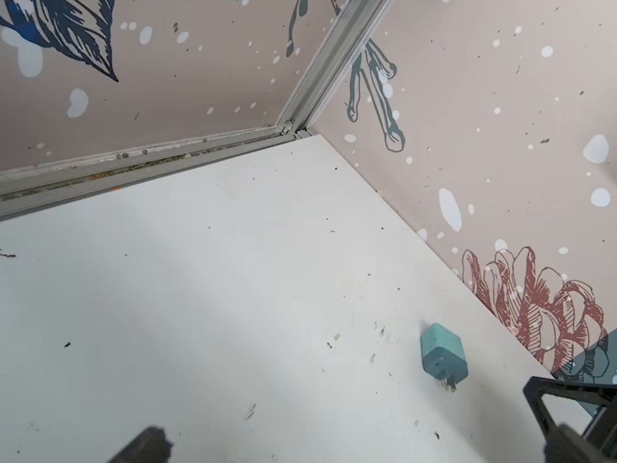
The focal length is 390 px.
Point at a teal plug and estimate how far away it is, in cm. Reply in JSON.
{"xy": [442, 345], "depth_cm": 39.2}
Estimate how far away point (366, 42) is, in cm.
56.9
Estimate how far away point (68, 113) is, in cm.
31.7
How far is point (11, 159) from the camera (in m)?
0.304
